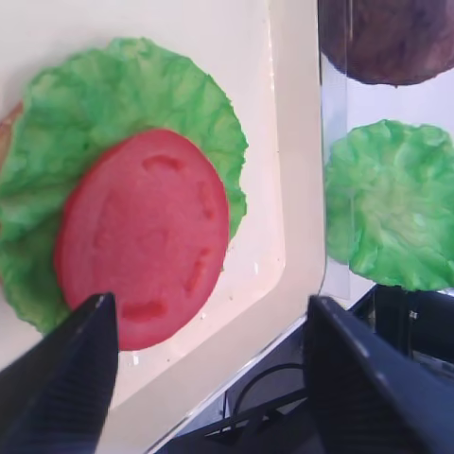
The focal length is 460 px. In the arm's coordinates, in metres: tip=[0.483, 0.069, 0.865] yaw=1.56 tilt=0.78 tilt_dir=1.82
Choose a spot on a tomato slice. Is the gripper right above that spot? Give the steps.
Tomato slice: pixel (143, 237)
Spot straight below the gripper: (102, 266)
Offset right in the image ~ 0.017 m
Offset up in the image ~ 0.007 m
Image right, in the arm's axes = (cos(yaw), sin(yaw)) = (cos(1.56), sin(1.56)) = (0.011, 1.000)
Image up, in the arm's axes = (-sin(yaw), cos(yaw)) = (-1.000, 0.011)
Move = offset right * image right + offset up * image up = 0.017 * (0.011, 1.000) + 0.007 * (-1.000, 0.011) = (-0.007, 0.017) m
Target = tip + move = (0.483, 0.069) + (-0.007, 0.017) = (0.476, 0.086) m
Distance to move = sqrt((-0.007)**2 + 0.017**2) = 0.018 m
Lined up (within 0.02 m)? 0.018 < 0.02, so yes
